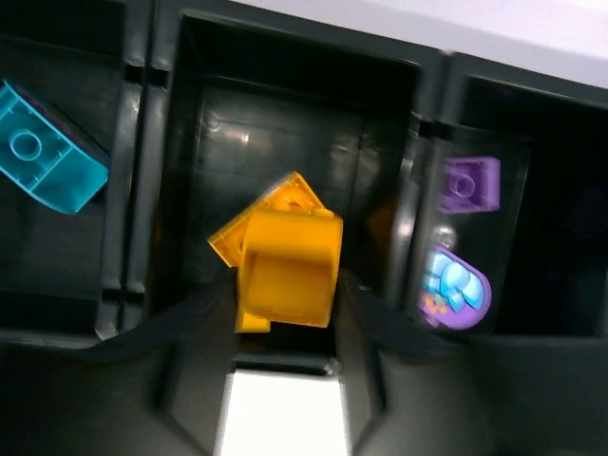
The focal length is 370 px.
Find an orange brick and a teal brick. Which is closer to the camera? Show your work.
Orange brick: at (288, 266), depth ~ 12.7 cm
Teal brick: at (47, 161), depth ~ 17.3 cm
Compare the depths: 12.7 < 17.3
Closer to the camera: orange brick
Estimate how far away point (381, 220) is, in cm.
18.0
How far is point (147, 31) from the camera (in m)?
0.137
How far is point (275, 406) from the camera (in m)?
0.250
